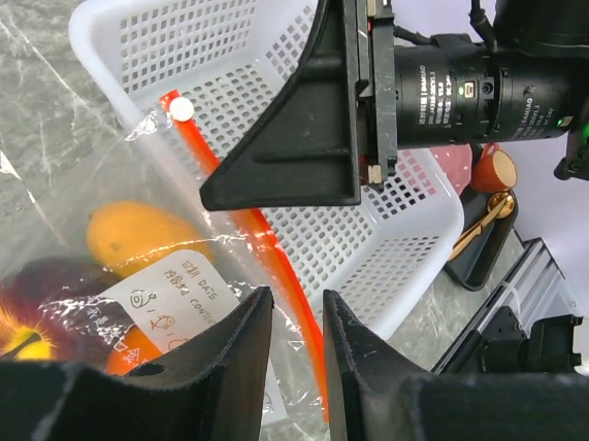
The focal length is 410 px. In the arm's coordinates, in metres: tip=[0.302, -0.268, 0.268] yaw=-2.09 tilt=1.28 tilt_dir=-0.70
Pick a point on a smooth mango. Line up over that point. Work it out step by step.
Smooth mango: at (132, 234)
Where the gripper would land: (156, 353)
Gap right in the picture ≈ -0.046 m
Gap up in the picture ≈ 0.060 m
Picture right, in the arm's axes = (cos(yaw), sin(yaw)) = (cos(-2.09), sin(-2.09)) = (-0.496, -0.868)
Picture up, in the arm's axes = (-sin(yaw), cos(yaw)) = (0.868, -0.496)
Move = gap right * picture right + gap up * picture up = -0.046 * (-0.496, -0.868) + 0.060 * (0.868, -0.496) = (0.075, 0.010) m
New position = tip + move = (0.302, -0.268) + (0.075, 0.010) = (0.377, -0.258) m
Length of the move = sqrt(0.075^2 + 0.010^2) = 0.076 m
Lined up before the move (within 0.02 m)? 0.076 >= 0.02, so no
